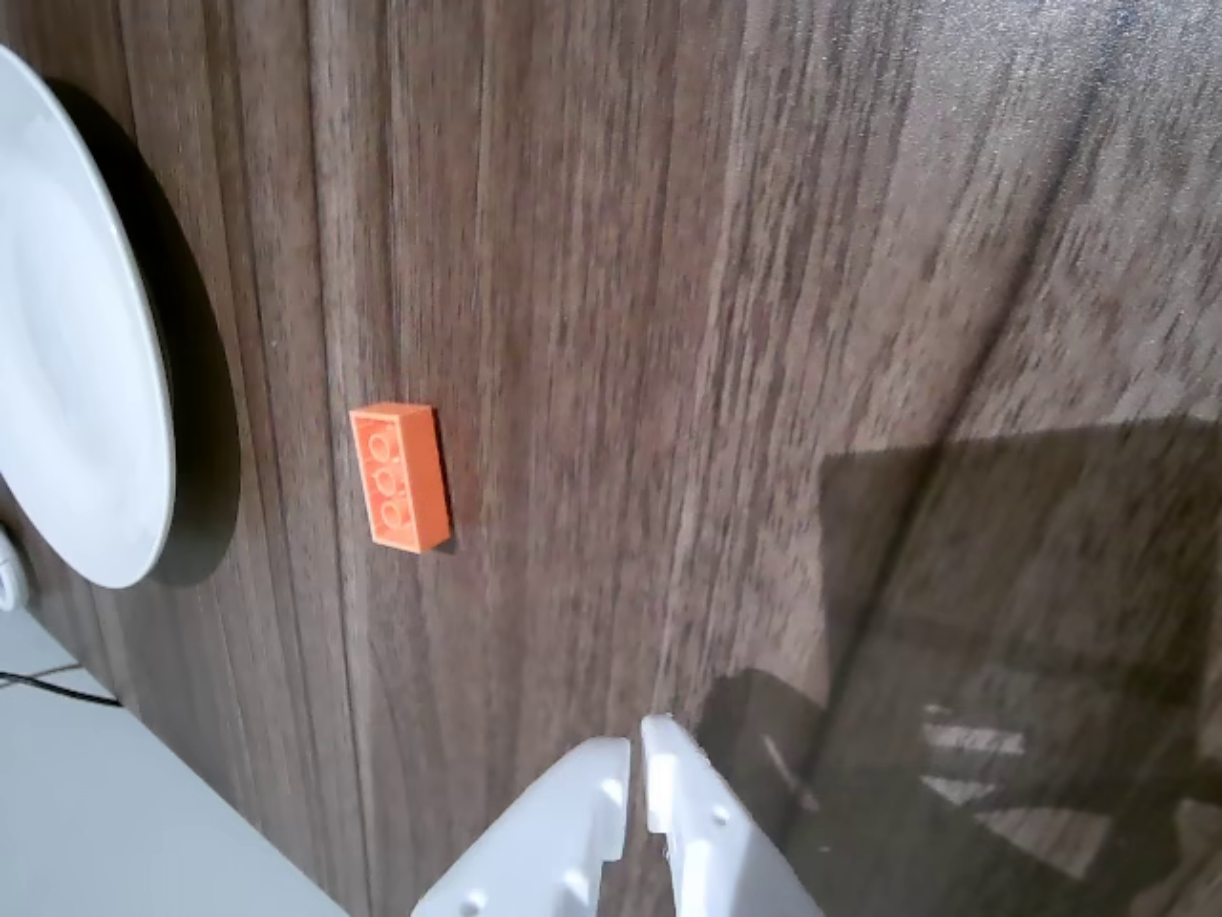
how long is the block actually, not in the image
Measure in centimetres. close to 3.7 cm
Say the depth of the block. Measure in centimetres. Around 16.0 cm.
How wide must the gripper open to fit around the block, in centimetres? Approximately 2.1 cm.
